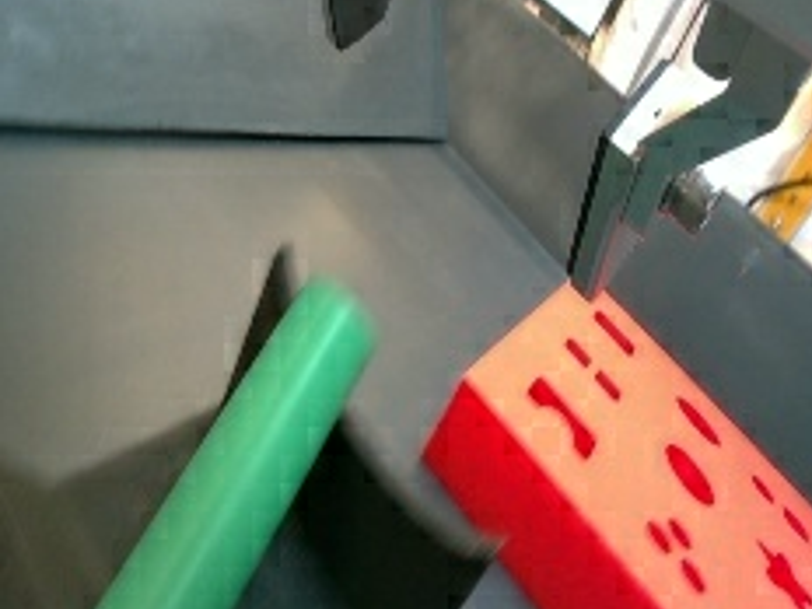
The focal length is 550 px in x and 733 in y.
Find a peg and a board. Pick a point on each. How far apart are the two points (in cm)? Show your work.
Peg: at (239, 484), depth ~ 16.3 cm
Board: at (666, 502), depth ~ 30.3 cm
Gap in the image plane ~ 19.6 cm
Depth gap = 30.3 - 16.3 = 14.0 cm
Distance = sqrt(gap in the image plane**2 + depth gap**2) = sqrt(19.6**2 + 14.0**2) = 24.1 cm
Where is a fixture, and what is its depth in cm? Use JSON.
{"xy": [393, 582], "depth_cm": 19.9}
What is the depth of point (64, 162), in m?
0.30
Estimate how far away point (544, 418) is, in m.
0.29
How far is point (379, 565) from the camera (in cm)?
20.2
